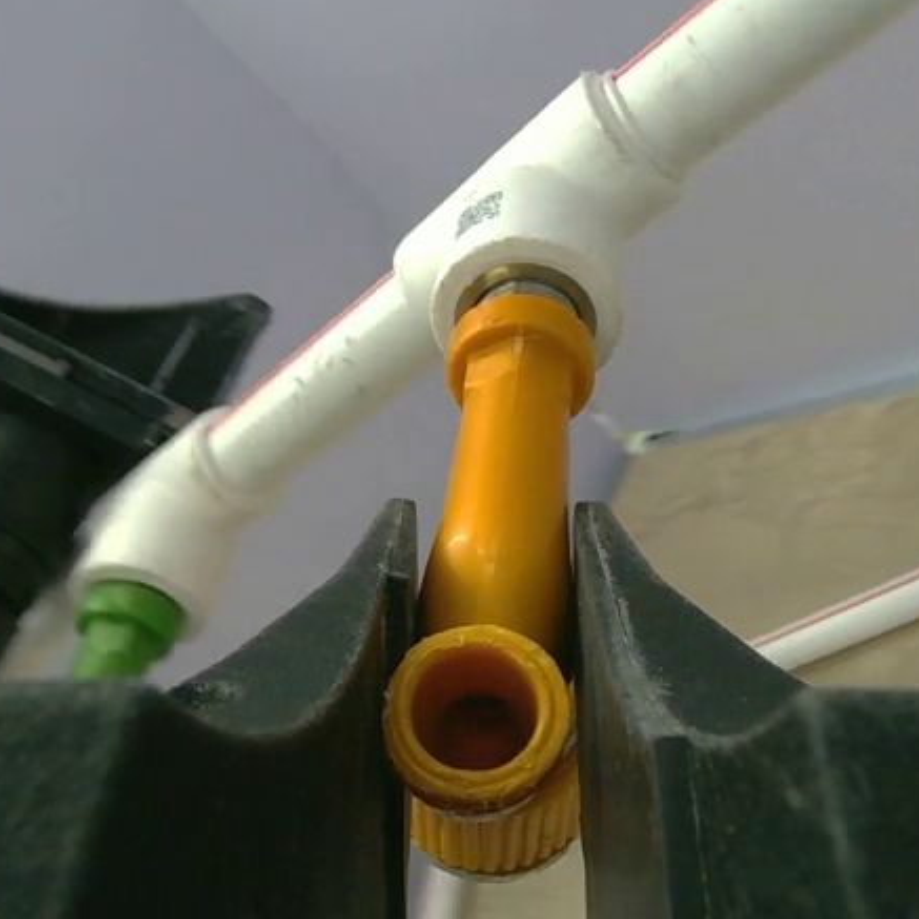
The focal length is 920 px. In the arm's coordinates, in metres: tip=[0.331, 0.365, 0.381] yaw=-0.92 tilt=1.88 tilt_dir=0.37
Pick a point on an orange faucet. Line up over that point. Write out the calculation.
Orange faucet: pixel (503, 457)
Going straight down, the gripper lands: below the picture
Offset right in the picture ~ 0.012 m
Offset up in the picture ~ -0.009 m, after correcting for the viewing angle (in raw pixels, the point is above the landing spot)
Picture right, in the arm's axes = (cos(yaw), sin(yaw)) = (cos(-0.92), sin(-0.92)) = (0.606, -0.796)
Picture up, in the arm's axes = (-sin(yaw), cos(yaw)) = (0.796, 0.606)
Move = offset right * picture right + offset up * picture up = 0.012 * (0.606, -0.796) + (-0.009) * (0.796, 0.606) = (0.000, -0.015) m
Goal = tip + move = (0.331, 0.365) + (0.000, -0.015) = (0.331, 0.350) m
Length of the move = sqrt(0.000**2 + (-0.015)**2) = 0.015 m
Already lined up (within 0.02 m)? 0.015 < 0.02, so yes
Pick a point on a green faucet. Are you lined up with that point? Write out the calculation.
Green faucet: pixel (123, 627)
Going straight down, the gripper lands: below the picture
Offset right in the picture ~ -0.121 m
Offset up in the picture ~ 0.058 m
Picture right, in the arm's axes = (cos(yaw), sin(yaw)) = (cos(-0.92), sin(-0.92)) = (0.606, -0.796)
Picture up, in the arm's axes = (-sin(yaw), cos(yaw)) = (0.796, 0.606)
Move = offset right * picture right + offset up * picture up = -0.121 * (0.606, -0.796) + 0.058 * (0.796, 0.606) = (-0.027, 0.131) m
Goal = tip + move = (0.331, 0.365) + (-0.027, 0.131) = (0.304, 0.496) m
Length of the move = sqrt((-0.027)**2 + 0.131**2) = 0.134 m
Lined up (within 0.02 m)? 0.134 >= 0.02, so no
